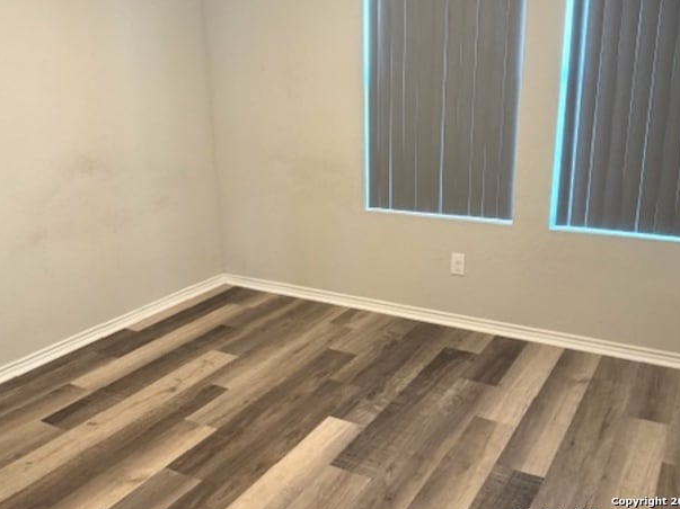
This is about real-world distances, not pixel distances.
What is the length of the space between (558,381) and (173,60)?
257 cm

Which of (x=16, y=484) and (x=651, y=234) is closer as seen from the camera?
(x=16, y=484)

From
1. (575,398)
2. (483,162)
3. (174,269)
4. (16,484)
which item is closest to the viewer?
(16,484)

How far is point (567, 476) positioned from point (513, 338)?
111 cm

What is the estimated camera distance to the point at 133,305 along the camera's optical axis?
342 cm

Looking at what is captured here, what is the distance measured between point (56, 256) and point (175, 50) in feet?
4.26

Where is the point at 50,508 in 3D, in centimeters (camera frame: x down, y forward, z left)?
(80, 197, 91)

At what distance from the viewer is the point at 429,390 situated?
265 cm

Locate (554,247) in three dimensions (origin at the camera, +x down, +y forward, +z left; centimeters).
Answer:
(-3, 296, -102)

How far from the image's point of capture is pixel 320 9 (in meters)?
3.23

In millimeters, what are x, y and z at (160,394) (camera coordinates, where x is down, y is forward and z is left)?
(596, 2656, 762)

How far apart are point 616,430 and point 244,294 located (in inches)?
88.3

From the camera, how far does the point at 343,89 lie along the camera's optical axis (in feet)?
10.8

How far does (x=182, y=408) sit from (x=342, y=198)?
147 cm

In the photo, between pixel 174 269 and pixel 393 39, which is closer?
pixel 393 39

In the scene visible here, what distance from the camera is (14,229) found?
9.06 ft

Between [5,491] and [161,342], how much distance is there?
3.86ft

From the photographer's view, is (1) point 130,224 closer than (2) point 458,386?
No

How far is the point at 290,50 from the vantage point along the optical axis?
11.1 feet

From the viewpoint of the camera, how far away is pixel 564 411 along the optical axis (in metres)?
2.46

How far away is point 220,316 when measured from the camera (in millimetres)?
3485

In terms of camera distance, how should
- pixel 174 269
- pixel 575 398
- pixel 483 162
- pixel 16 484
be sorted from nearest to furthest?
pixel 16 484
pixel 575 398
pixel 483 162
pixel 174 269

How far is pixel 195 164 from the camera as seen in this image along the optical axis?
369cm
